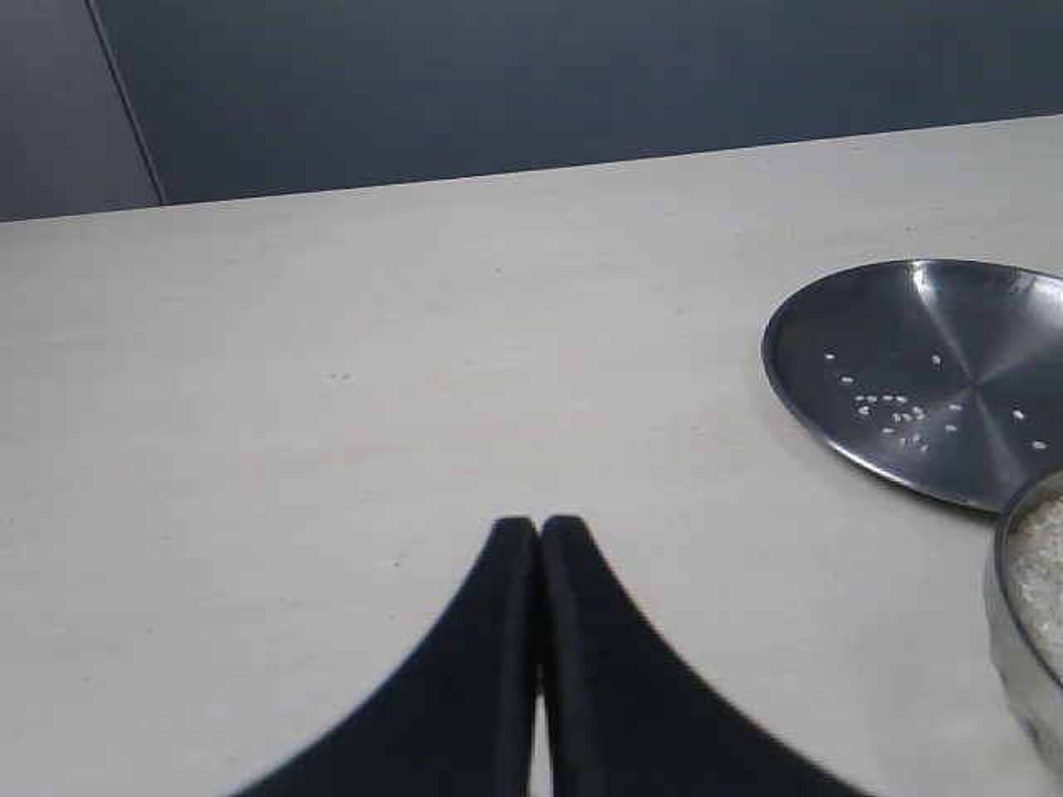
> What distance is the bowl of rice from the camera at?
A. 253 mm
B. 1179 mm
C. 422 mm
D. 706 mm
A. 253 mm
